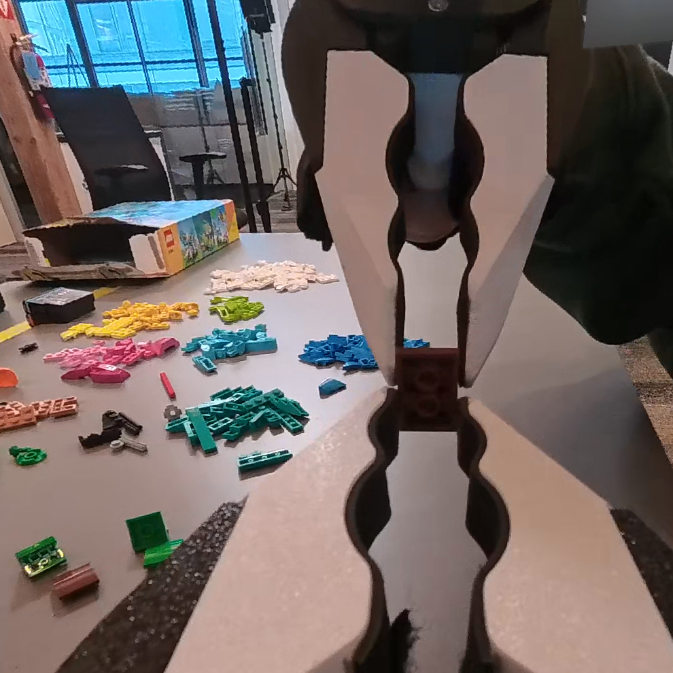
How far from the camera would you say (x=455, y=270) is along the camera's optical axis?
0.730 metres

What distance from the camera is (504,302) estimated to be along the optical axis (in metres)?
0.154

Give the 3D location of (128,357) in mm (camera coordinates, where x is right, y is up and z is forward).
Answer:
(-171, -27, 514)

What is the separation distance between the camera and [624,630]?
0.061m

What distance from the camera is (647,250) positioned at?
274 mm

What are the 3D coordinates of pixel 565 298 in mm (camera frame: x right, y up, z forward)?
(135, 21, 311)

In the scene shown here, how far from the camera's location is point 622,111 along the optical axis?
0.832 ft

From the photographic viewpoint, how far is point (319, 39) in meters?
0.192

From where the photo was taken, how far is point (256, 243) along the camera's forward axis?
994 millimetres

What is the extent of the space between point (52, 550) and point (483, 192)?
0.248m

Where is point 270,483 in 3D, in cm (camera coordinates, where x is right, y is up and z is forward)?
(-1.1, -2.8, 10.0)

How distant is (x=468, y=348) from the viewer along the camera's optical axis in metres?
0.148

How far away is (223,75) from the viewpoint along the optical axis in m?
3.604
